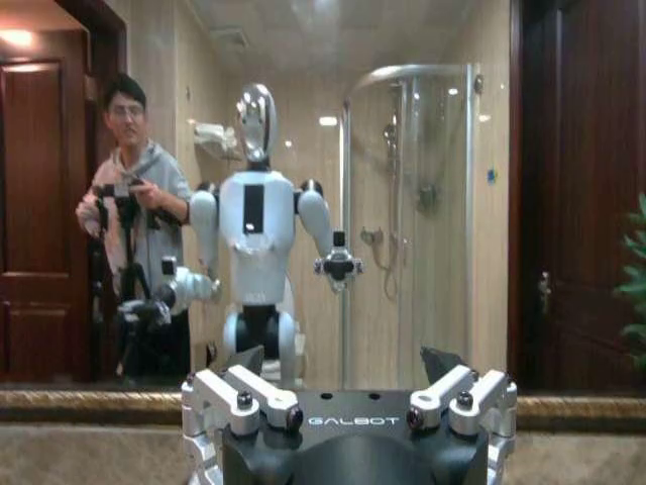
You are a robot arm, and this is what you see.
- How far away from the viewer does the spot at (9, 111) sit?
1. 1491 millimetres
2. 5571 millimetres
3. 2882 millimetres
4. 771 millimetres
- 1
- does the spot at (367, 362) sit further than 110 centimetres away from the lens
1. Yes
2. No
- 1
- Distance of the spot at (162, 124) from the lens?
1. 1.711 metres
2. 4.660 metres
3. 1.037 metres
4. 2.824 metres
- 1
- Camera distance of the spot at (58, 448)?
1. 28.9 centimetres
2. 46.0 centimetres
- 2
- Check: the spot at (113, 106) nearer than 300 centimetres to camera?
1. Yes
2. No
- 1
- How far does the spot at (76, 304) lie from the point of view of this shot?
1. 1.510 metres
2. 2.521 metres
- 1
